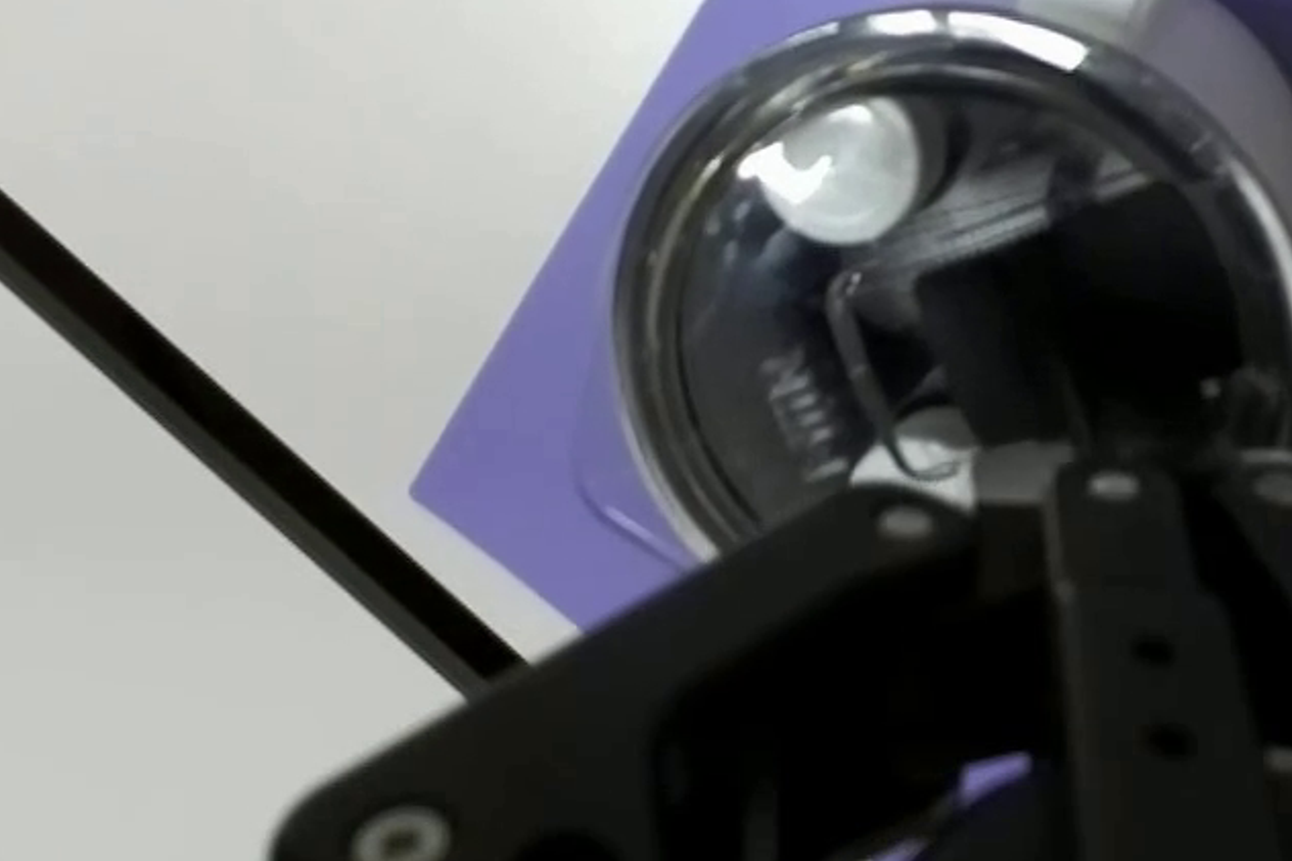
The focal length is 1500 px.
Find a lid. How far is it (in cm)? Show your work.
Position in the image: (961, 256)
Edges: (616, 314), (1270, 198)
Apparent span = √((1270 − 616)² + (314 − 198)²) = 664 px
Physical span ≈ 8.0 cm
Distance = focal length × physical span ÷ apparent span = 1500 × 8.0 ÷ 664 = 18.1 cm
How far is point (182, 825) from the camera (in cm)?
38.0
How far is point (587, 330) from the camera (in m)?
0.30
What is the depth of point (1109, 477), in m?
0.13
